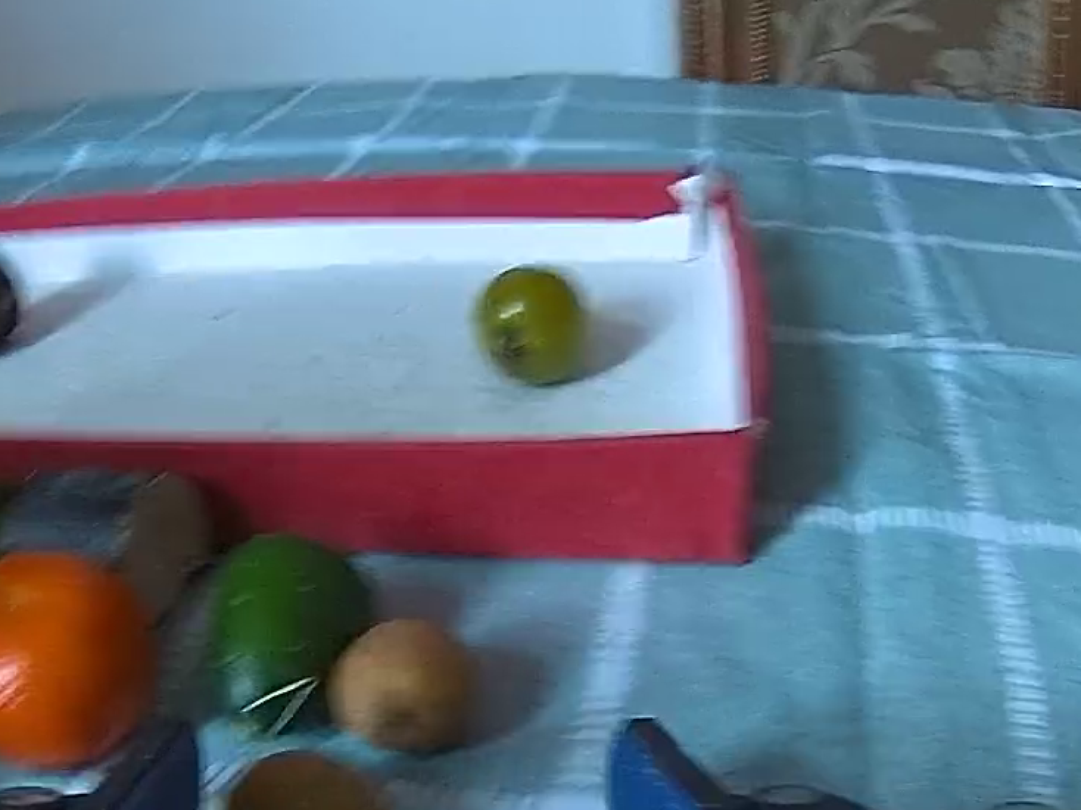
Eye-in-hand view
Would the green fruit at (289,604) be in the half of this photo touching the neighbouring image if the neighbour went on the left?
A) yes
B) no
A
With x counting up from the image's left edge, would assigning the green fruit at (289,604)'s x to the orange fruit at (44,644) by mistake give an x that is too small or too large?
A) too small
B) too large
B
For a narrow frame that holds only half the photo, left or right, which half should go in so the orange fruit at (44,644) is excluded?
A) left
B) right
B
